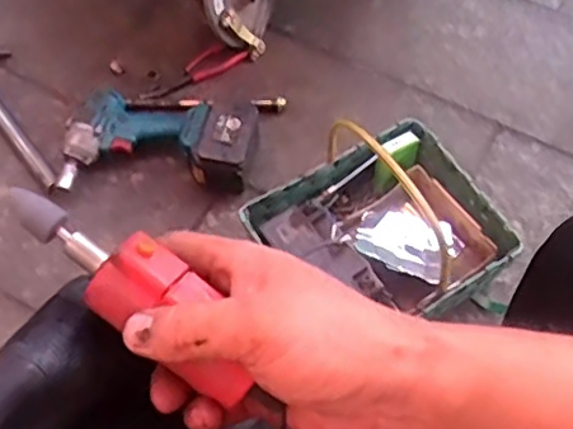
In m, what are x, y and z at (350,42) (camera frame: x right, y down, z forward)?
(0.110, -0.299, 1.236)

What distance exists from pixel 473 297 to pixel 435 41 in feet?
1.594

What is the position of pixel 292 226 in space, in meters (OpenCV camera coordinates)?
(0.008, 0.015, 0.858)

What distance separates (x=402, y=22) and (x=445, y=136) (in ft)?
0.810

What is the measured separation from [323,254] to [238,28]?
46.1cm

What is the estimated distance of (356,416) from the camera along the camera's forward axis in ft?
1.027

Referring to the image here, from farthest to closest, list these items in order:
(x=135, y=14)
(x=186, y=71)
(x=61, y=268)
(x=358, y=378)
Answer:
(x=135, y=14)
(x=186, y=71)
(x=61, y=268)
(x=358, y=378)

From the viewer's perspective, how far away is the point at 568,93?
117.5 centimetres

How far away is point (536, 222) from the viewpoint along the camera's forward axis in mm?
1025

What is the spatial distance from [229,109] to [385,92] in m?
0.283

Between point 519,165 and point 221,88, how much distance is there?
476 millimetres

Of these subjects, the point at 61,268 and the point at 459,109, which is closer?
the point at 61,268

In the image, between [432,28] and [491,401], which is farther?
[432,28]

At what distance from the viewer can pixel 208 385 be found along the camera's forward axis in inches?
13.28

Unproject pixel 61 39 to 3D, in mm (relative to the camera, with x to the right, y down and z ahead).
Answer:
(-376, -292, 1198)

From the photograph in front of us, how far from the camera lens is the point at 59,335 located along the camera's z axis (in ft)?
1.143

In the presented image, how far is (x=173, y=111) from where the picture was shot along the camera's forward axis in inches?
41.37

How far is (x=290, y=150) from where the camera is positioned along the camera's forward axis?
1070 mm

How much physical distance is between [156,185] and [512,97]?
58.3 centimetres

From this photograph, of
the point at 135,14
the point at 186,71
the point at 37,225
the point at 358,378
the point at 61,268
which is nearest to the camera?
the point at 358,378

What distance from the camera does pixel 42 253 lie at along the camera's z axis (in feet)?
3.149

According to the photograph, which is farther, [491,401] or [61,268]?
[61,268]

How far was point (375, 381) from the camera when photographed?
0.303m
